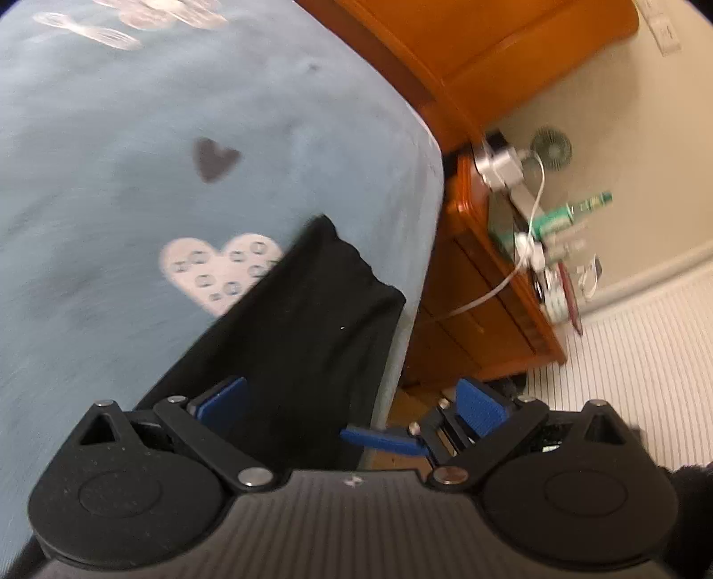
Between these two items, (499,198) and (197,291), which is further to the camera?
(499,198)

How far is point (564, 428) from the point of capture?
0.08 metres

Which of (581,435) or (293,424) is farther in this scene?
(293,424)

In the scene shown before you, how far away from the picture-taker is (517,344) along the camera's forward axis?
649mm

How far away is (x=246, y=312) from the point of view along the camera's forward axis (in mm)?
179

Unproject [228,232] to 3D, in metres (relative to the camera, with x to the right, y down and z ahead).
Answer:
(-0.080, -0.041, 0.189)

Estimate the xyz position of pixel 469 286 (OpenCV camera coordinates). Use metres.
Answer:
(0.198, -0.024, 0.577)

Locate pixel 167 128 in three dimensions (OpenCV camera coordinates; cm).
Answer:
(-13.1, -11.7, 17.6)

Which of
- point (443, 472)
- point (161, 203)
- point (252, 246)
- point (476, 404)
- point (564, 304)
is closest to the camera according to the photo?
point (443, 472)

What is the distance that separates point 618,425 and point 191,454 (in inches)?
4.56

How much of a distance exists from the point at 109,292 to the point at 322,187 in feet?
0.62

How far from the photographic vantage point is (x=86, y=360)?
0.11m

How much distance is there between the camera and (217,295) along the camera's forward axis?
0.17 meters

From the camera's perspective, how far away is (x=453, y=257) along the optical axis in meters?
0.54

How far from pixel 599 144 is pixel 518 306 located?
1.649ft

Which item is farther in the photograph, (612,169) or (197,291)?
(612,169)

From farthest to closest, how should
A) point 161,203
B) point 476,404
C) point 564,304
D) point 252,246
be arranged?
point 564,304
point 252,246
point 161,203
point 476,404

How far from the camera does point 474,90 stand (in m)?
0.46

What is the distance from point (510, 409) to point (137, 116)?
0.26 m

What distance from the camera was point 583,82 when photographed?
0.51 m

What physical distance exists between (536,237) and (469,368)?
0.35 meters

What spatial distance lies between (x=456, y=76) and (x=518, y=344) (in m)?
0.54

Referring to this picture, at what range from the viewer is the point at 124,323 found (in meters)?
0.13
